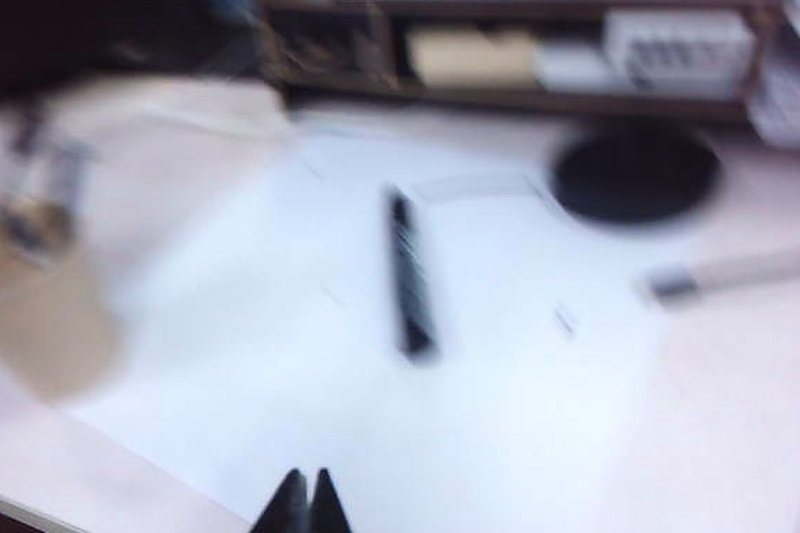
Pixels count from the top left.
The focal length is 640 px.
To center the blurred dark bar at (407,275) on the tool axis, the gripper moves 2.4 cm to the right and 12.7 cm down.
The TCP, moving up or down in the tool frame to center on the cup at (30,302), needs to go 9.4 cm down.
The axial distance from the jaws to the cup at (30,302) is 16.0 cm.
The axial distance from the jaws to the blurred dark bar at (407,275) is 22.9 cm.
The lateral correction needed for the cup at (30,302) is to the left.
